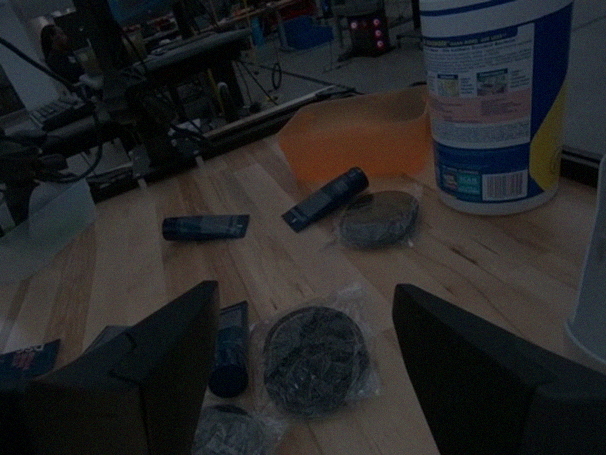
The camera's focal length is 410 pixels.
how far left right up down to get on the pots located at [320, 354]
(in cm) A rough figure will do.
right 3 / down 13
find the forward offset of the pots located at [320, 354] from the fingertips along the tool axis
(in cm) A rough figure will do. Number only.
14
